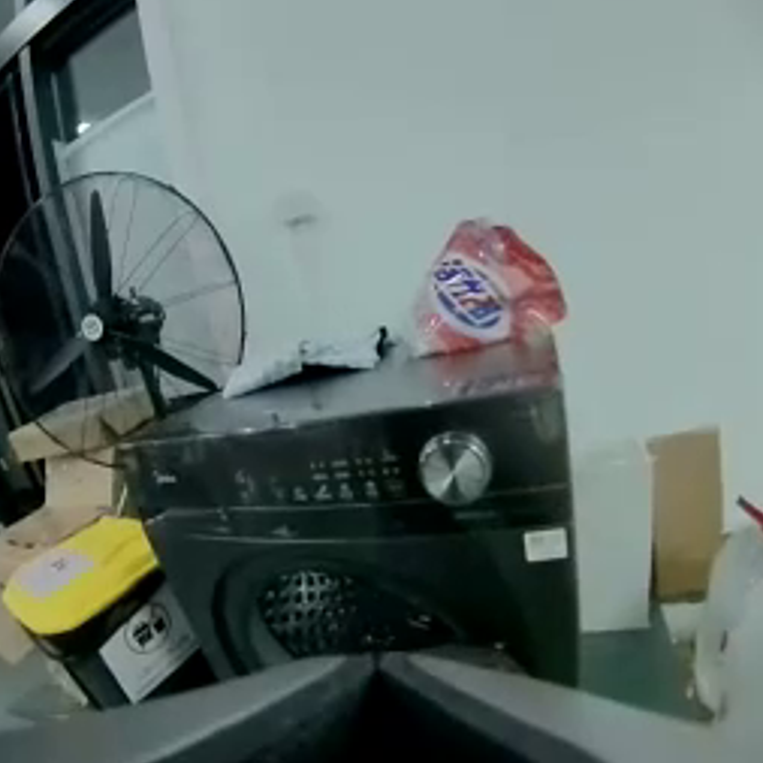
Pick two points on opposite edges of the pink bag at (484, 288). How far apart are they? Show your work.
Real size ≈ 20.0 cm
Edges: (423, 288), (559, 288)
Apparent size = 559 − 423 = 136 px
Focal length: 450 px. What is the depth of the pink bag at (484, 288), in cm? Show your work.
Distance from the camera = focal length × real size / apparent size = 450 × 20.0 / 136 = 66.2 cm
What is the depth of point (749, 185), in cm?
80.3
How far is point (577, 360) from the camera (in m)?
1.082
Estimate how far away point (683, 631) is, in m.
1.038
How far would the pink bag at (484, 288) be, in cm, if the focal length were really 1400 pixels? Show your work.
Distance from the camera = focal length × real size / apparent size = 1400 × 20.0 / 136 = 205.9 cm
